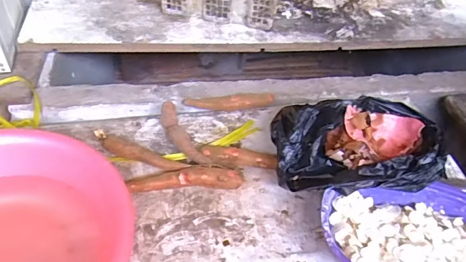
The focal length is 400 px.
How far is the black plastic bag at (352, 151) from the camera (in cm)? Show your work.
Endpoints: (270, 139), (443, 137)
Real size ≈ 31.6 cm
Size in pixels = √((443 − 270)² + (139 − 137)²) = 173 px
Depth = focal length × real size ÷ size in pixels = 400 × 31.6 ÷ 173 = 73.1 cm
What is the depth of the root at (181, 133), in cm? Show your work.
Endpoints: (164, 101), (205, 164)
Real size ≈ 15.1 cm
Size in pixels = √((205 − 164)² + (164 − 101)²) = 75 px
Depth = focal length × real size ÷ size in pixels = 400 × 15.1 ÷ 75 = 80.5 cm
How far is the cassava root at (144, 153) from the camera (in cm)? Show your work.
Endpoints: (93, 131), (188, 167)
Real size ≈ 19.4 cm
Size in pixels = √((188 − 93)² + (167 − 131)²) = 102 px
Depth = focal length × real size ÷ size in pixels = 400 × 19.4 ÷ 102 = 76.1 cm
